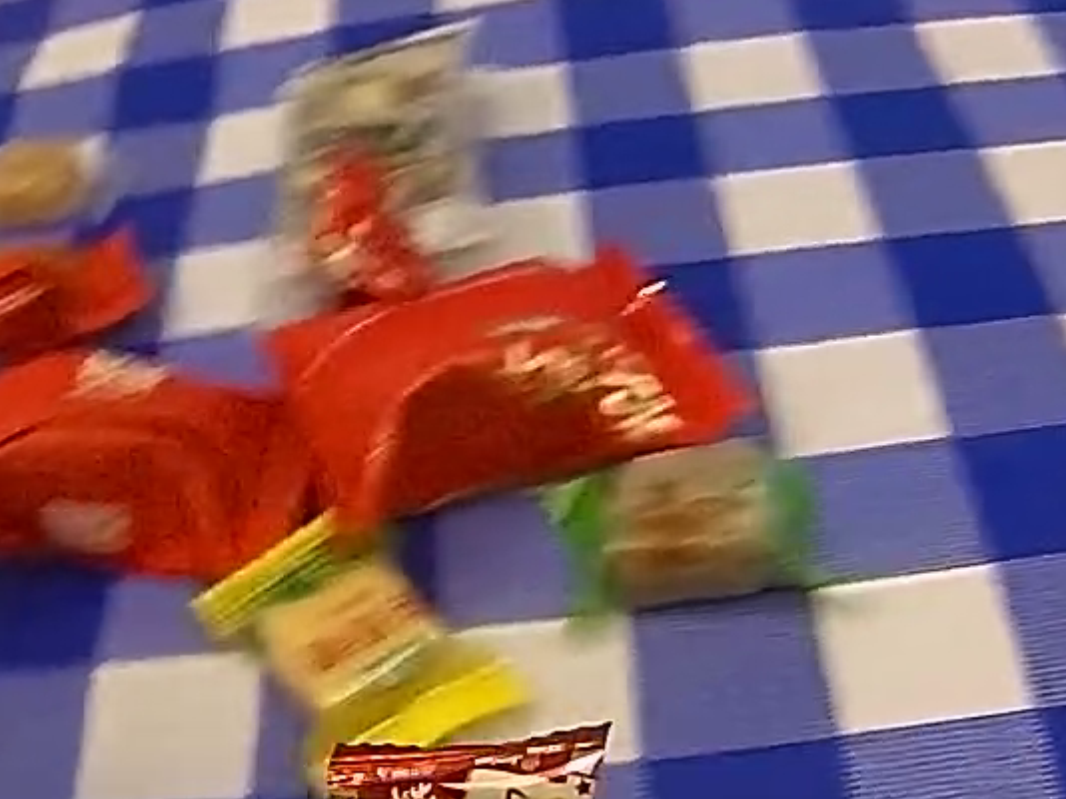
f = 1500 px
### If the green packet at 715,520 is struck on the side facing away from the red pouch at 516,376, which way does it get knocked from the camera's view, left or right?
left

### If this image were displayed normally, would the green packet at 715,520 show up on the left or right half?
right

